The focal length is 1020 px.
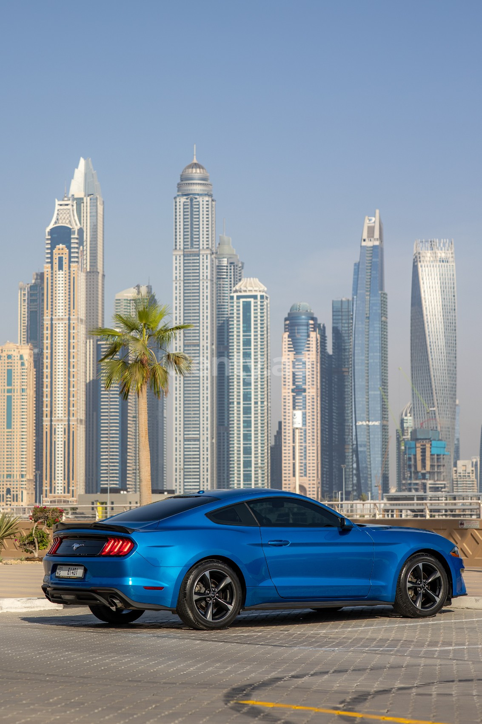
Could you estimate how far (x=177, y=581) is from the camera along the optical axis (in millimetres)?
9203

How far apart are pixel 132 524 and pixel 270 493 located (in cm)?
145

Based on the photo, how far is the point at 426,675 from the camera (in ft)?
23.6

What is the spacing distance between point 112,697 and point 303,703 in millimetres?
1165

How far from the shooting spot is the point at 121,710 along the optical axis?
5867mm

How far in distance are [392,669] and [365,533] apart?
3.01 meters

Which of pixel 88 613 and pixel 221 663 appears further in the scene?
pixel 88 613

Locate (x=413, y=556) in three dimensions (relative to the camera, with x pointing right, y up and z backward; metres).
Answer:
(1.79, -2.02, -10.58)

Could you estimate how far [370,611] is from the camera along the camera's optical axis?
11539mm

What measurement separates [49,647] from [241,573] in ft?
6.46

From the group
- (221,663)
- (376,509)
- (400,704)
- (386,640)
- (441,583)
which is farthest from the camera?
(376,509)

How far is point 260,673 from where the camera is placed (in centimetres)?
715

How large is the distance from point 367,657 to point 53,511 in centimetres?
1444

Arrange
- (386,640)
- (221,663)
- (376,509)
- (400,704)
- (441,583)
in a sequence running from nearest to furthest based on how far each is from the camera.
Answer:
(400,704)
(221,663)
(386,640)
(441,583)
(376,509)

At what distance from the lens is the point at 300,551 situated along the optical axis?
984 cm

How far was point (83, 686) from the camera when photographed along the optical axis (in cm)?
659

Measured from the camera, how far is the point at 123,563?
9.11m

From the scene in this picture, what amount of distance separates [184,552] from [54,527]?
41.1 feet

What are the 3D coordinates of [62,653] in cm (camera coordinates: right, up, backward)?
(-141, -231, -807)

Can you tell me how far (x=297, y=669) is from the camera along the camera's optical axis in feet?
24.1

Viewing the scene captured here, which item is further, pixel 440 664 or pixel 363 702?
pixel 440 664

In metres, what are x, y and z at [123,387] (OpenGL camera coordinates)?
(-2.81, -0.62, -24.42)
